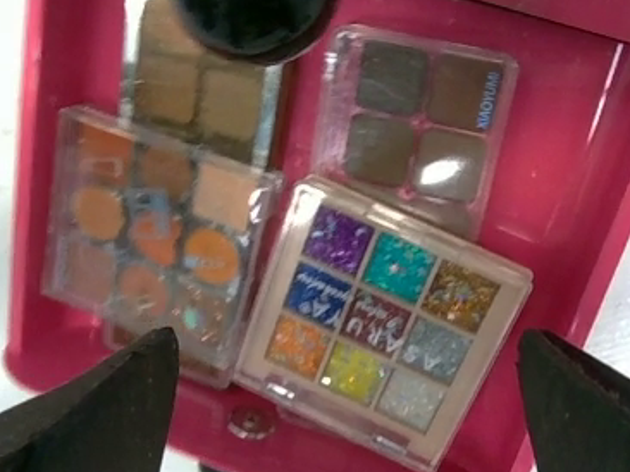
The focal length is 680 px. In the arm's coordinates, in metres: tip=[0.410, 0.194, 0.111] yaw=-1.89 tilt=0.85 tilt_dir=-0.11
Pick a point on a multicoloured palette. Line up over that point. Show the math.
Multicoloured palette: pixel (382, 317)
Where the gripper would land: (385, 320)
Error right in the picture ≈ 0.000 m
Error up in the picture ≈ 0.001 m
Picture right, in the arm's axes = (cos(yaw), sin(yaw)) = (cos(-1.89), sin(-1.89)) = (-0.314, -0.949)
Picture up, in the arm's axes = (-sin(yaw), cos(yaw)) = (0.949, -0.314)
Move = error right × picture right + error up × picture up = 0.000 × (-0.314, -0.949) + 0.001 × (0.949, -0.314) = (0.001, 0.000) m
New position = tip + move = (0.410, 0.194) + (0.001, 0.000) = (0.411, 0.194) m
Distance to move = √(0.001² + 0.000²) = 0.001 m
Lined up before moving (within 0.02 m)? 0.001 < 0.02, so yes
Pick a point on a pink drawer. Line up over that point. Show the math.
Pink drawer: pixel (603, 154)
Where the gripper would land: (385, 320)
Error right in the picture ≈ 0.061 m
Error up in the picture ≈ 0.046 m
Picture right, in the arm's axes = (cos(yaw), sin(yaw)) = (cos(-1.89), sin(-1.89)) = (-0.314, -0.949)
Picture up, in the arm's axes = (-sin(yaw), cos(yaw)) = (0.949, -0.314)
Move = error right × picture right + error up × picture up = 0.061 × (-0.314, -0.949) + 0.046 × (0.949, -0.314) = (0.024, -0.072) m
New position = tip + move = (0.410, 0.194) + (0.024, -0.072) = (0.434, 0.122) m
Distance to move = √(0.024² + (-0.072)²) = 0.076 m
Lined up before moving (within 0.02 m)? 0.076 ≥ 0.02, so no
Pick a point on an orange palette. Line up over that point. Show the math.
Orange palette: pixel (154, 240)
Where the gripper would land: (385, 320)
Error right in the picture ≈ -0.072 m
Error up in the picture ≈ 0.024 m
Picture right, in the arm's axes = (cos(yaw), sin(yaw)) = (cos(-1.89), sin(-1.89)) = (-0.314, -0.949)
Picture up, in the arm's axes = (-sin(yaw), cos(yaw)) = (0.949, -0.314)
Move = error right × picture right + error up × picture up = -0.072 × (-0.314, -0.949) + 0.024 × (0.949, -0.314) = (0.045, 0.061) m
New position = tip + move = (0.410, 0.194) + (0.045, 0.061) = (0.455, 0.255) m
Distance to move = √(0.045² + 0.061²) = 0.076 m
Lined up before moving (within 0.02 m)? 0.076 ≥ 0.02, so no
